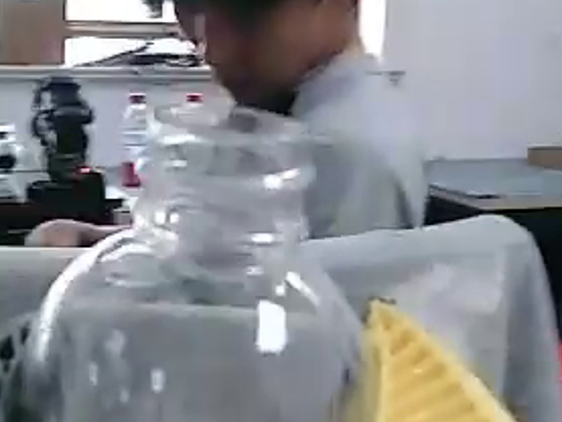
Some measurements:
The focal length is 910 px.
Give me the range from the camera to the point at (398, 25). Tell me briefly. 2.85 metres or so.
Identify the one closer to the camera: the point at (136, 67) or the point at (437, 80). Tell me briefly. The point at (136, 67), by the look of it.
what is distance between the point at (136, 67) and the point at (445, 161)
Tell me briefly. Estimated: 1.00 metres.
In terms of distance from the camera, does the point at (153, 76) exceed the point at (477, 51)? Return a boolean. False
